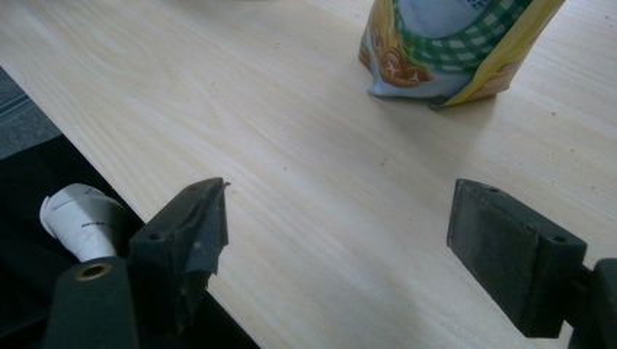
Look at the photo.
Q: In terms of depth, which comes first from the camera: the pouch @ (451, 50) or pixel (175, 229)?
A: Pixel (175, 229) is nearer the lens.
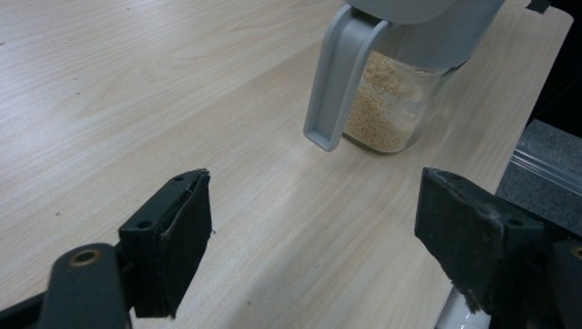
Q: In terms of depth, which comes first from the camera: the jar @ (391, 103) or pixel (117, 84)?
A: The jar @ (391, 103) is nearer the lens.
